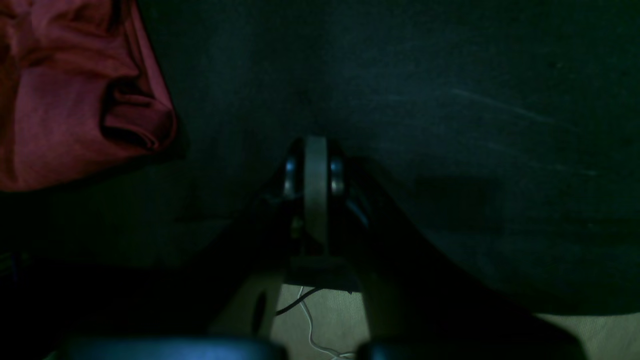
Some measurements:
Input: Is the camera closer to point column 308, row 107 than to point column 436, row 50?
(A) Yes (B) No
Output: B
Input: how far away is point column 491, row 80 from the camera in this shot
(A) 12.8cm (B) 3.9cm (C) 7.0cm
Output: A
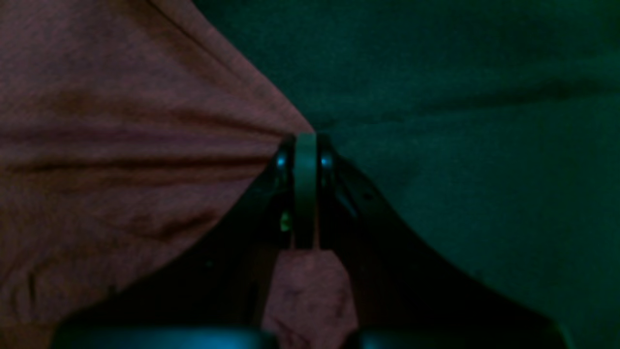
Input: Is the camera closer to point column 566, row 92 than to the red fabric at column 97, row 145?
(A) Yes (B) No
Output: B
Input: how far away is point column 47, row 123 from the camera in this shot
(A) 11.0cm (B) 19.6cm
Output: A
